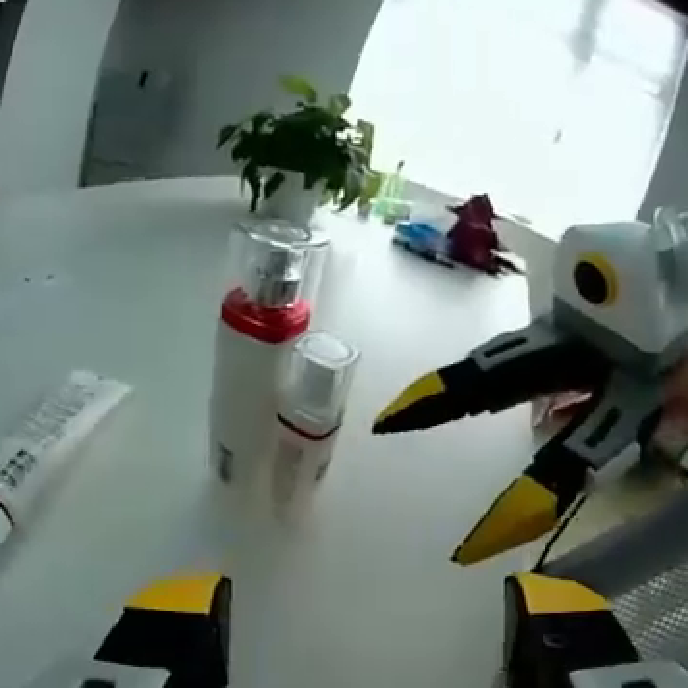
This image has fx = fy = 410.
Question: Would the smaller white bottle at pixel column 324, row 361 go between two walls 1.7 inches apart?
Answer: Yes

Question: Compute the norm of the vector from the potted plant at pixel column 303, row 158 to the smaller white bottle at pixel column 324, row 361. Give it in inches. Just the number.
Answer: 31.0

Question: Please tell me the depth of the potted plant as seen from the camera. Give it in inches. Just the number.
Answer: 30.7

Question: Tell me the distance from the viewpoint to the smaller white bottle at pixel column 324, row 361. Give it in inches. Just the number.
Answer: 7.3

